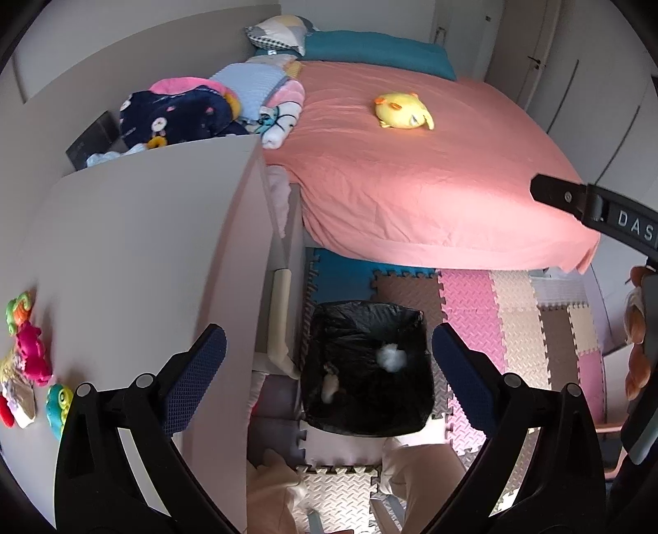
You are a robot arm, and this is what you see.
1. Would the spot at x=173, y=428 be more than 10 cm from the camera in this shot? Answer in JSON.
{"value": false}
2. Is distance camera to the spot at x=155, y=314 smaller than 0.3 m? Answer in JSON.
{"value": true}
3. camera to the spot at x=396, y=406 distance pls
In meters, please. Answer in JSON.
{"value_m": 0.66}
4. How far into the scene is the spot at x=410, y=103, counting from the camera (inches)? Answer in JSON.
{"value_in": 29}
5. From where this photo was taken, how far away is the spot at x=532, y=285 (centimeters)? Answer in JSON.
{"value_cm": 100}
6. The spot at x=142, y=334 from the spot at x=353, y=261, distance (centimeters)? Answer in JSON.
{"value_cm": 94}
